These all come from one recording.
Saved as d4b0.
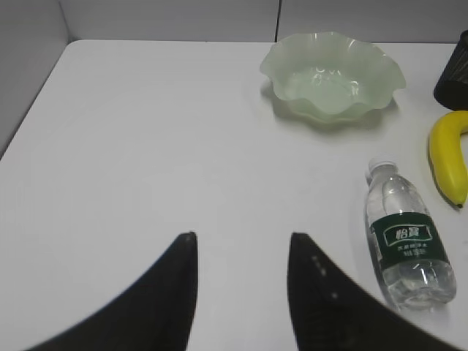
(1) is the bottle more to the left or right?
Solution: right
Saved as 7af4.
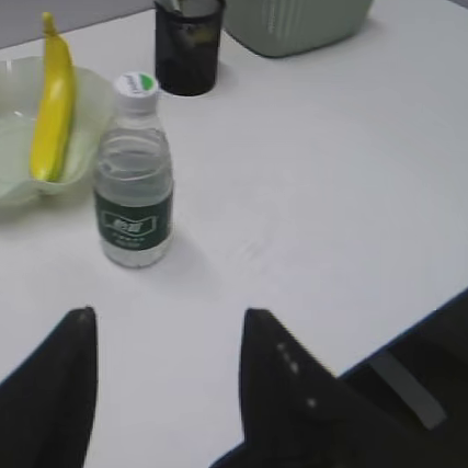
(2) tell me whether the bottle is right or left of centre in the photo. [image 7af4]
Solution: left
